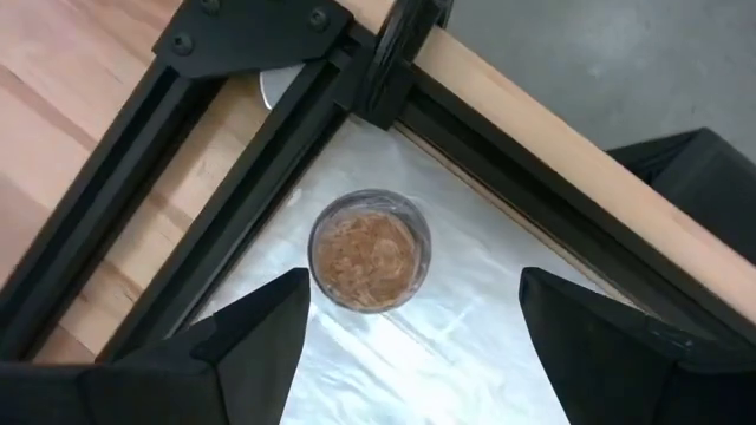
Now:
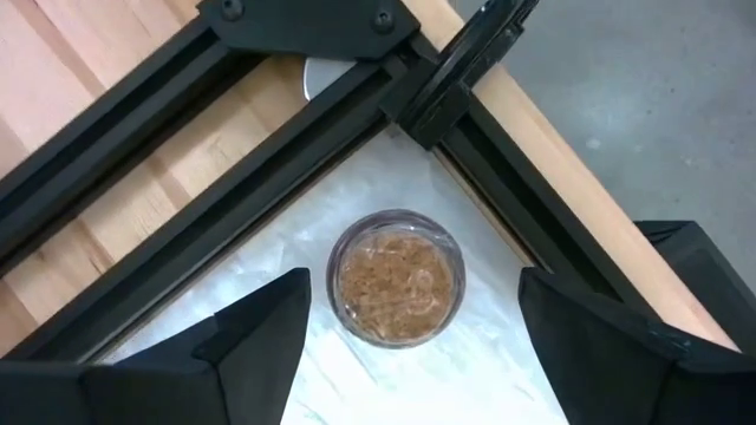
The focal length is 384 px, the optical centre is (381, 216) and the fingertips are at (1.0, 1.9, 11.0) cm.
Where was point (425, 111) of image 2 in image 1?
[373, 94]
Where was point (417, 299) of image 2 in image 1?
[386, 266]
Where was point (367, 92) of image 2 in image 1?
[322, 88]
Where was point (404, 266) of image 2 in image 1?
[368, 240]
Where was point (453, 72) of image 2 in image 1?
[388, 51]
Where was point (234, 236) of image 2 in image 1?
[236, 246]
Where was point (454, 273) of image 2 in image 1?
[413, 236]
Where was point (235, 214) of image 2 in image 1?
[232, 226]
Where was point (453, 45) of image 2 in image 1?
[385, 25]
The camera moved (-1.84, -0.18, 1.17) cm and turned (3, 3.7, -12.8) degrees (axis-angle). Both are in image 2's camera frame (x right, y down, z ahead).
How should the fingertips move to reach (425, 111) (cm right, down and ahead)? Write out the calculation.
In image 1: (373, 94)
Lens distortion: small
With the camera's turn undone = (373, 94) rotated by (-3, -3.7, 12.8) degrees = (373, 114)
Parallax in x = 373 - 425 = -52 px
Pixels from centre = 373 - 381 = -8 px
Depth = (focal length * move right - pixels from centre * move ahead) / parallax = (384 * (-1.84) - (-8) * 1.17) / (-52) = (-706.56 - (-9.36)) / (-52) = -697.2 / (-52) = 13.4 cm
Right of the camera = (x - centre x) * depth / focal length = (425 - 381) * 13.4 / 384 = 1.5 cm
Down from the camera = (y - centre y) * depth / focal length = (111 - 216) * 13.4 / 384 = -3.7 cm
From the fingertips = (right, down, depth) - fingertips = (1.5, -3.7, 13.4) - (1.0, 1.9, 11.0) = (0.5, -5.6, 2.4) cm
Between the fingers? no
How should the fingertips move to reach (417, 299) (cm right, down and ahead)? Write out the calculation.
In image 1: (386, 266)
Lens distortion: small
With the camera's turn undone = (386, 266) rotated by (-3, -3.7, 12.8) degrees = (348, 284)
Parallax in x = 348 - 417 = -69 px
Pixels from centre = 348 - 381 = -33 px
Depth = (focal length * move right - pixels from centre * move ahead) / parallax = (384 * (-1.84) - (-33) * 1.17) / (-69) = (-706.56 - (-38.61)) / (-69) = -667.95 / (-69) = 9.7 cm
Right of the camera = (x - centre x) * depth / focal length = (417 - 381) * 9.7 / 384 = 0.9 cm
Down from the camera = (y - centre y) * depth / focal length = (299 - 216) * 9.7 / 384 = 2.1 cm
From the fingertips = (right, down, depth) - fingertips = (0.9, 2.1, 9.7) - (1.0, 1.9, 11.0) = (-0.1, 0.2, -1.3) cm
Between the fingers? yes
